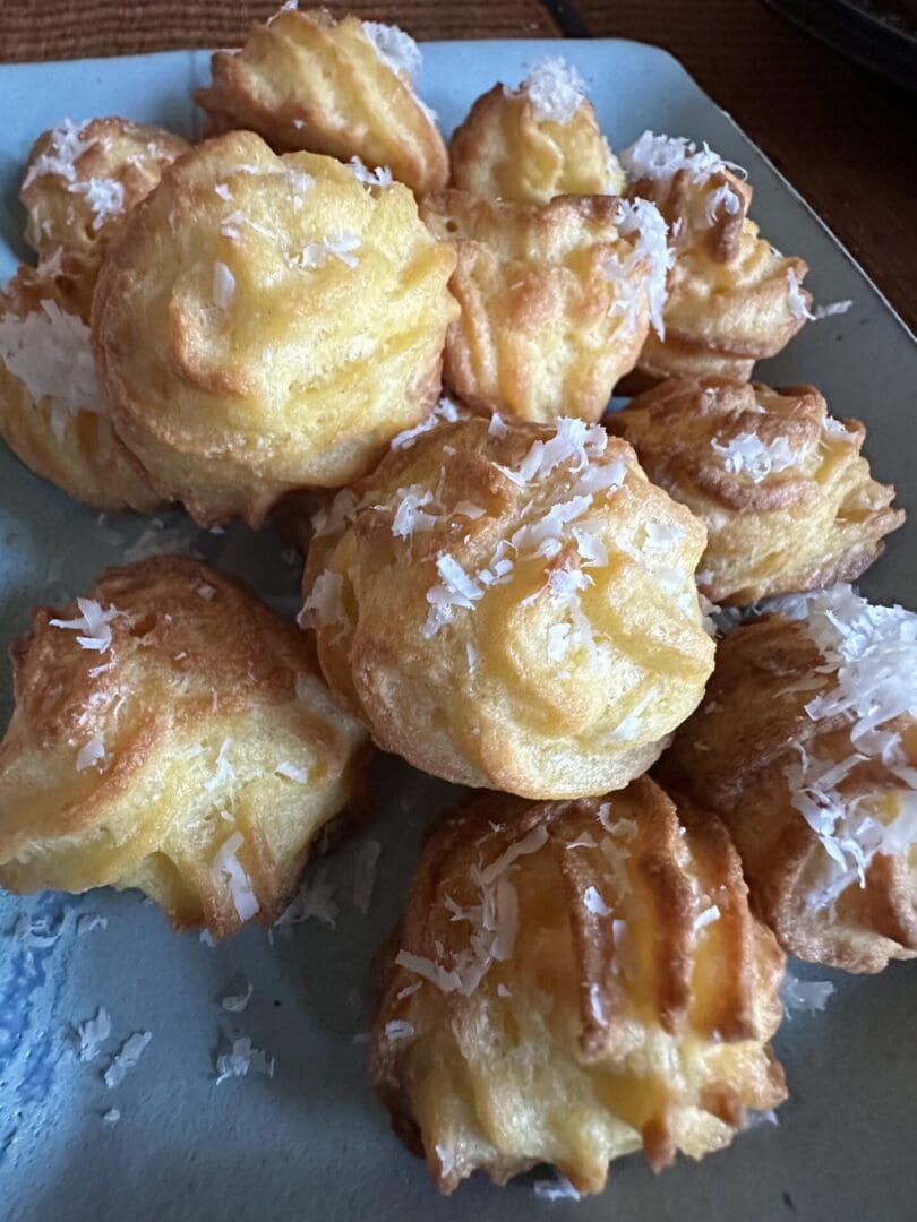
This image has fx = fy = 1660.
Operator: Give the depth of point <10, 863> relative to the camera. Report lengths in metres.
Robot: 0.194 meters
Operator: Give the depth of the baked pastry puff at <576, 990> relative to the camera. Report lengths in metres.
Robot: 0.176 meters
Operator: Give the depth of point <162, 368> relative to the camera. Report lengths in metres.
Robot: 0.195 meters
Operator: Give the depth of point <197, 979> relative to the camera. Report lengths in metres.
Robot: 0.201 meters
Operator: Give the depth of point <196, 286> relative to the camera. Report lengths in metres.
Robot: 0.192 meters
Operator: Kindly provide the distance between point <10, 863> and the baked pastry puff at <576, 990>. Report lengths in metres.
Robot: 0.068 meters
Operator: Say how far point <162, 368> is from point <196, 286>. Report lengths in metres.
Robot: 0.010 meters
